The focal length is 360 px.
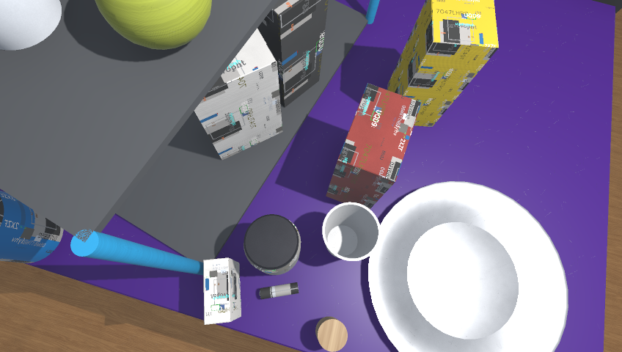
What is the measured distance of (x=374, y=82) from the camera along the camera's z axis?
22.95 inches

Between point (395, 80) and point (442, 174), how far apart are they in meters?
0.16

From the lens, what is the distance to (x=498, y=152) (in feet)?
1.82

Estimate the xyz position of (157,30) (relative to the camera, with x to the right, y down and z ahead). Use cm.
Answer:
(-8.7, -8.2, 20.3)

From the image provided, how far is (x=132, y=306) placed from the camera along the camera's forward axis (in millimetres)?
1108

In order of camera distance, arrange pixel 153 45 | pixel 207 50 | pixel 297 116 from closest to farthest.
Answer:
1. pixel 153 45
2. pixel 207 50
3. pixel 297 116

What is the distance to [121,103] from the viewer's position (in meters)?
0.23

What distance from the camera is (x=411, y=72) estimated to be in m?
0.45

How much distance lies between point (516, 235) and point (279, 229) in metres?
0.34

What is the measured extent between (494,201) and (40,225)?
0.60 meters

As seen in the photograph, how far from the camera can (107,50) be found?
238 millimetres

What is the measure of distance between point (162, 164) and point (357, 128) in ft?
0.98

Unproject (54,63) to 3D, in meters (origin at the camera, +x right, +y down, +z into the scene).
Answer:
(-0.167, -0.073, 0.233)

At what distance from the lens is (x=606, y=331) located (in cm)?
114.4

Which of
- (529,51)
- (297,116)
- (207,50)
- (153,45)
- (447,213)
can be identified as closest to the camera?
(153,45)

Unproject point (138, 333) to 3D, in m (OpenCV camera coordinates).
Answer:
(-0.520, 0.476, 1.086)

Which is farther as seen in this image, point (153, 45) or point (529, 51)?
point (529, 51)

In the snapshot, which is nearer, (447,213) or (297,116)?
(447,213)

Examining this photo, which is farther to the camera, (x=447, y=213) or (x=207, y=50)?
(x=447, y=213)

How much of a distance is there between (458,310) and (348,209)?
207mm

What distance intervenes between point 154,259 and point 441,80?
37.3cm

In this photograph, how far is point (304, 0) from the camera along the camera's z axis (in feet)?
1.24

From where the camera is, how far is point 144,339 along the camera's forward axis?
1081 millimetres
